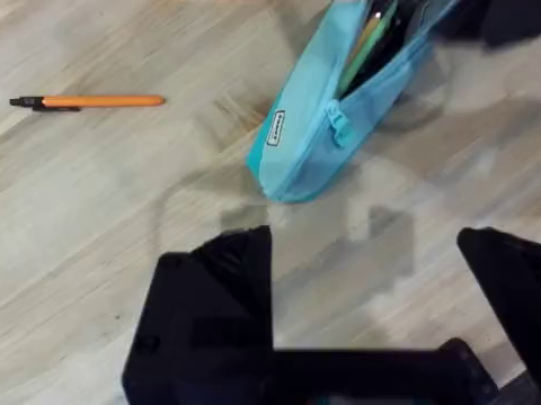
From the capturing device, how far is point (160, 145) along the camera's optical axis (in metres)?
0.406

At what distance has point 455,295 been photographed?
0.412m

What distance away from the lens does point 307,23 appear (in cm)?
40.9

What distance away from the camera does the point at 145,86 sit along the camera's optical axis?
406mm

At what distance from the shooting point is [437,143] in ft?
1.350

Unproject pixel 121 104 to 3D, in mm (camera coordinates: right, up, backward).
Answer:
(-144, 95, -399)

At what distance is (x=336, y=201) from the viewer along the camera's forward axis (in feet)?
1.344

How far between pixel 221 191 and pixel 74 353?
0.706 ft

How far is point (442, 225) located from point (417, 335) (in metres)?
0.114

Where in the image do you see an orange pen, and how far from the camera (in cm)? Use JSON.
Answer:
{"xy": [96, 101], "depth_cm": 39.8}

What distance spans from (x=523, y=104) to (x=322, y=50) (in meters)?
0.227

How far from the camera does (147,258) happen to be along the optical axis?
40.6 cm

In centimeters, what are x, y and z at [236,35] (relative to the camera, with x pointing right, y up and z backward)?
(-3.4, 16.5, -40.7)

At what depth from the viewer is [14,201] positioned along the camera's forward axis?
403 millimetres

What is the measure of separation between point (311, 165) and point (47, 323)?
302 mm
